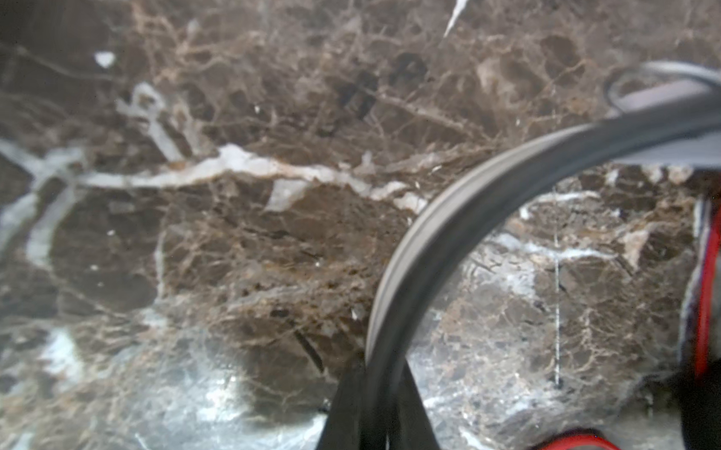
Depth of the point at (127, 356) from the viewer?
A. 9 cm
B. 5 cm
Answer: A.
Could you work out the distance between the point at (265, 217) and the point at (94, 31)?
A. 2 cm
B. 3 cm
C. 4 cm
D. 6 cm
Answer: D.
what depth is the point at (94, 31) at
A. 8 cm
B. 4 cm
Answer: A.
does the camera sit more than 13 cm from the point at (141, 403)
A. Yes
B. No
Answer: B.
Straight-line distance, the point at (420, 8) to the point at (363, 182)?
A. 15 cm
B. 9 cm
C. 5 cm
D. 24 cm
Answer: C.
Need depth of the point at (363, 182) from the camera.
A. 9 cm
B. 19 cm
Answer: A.
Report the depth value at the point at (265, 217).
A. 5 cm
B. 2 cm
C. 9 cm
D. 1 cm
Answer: C.
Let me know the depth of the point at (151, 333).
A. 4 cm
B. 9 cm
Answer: B.
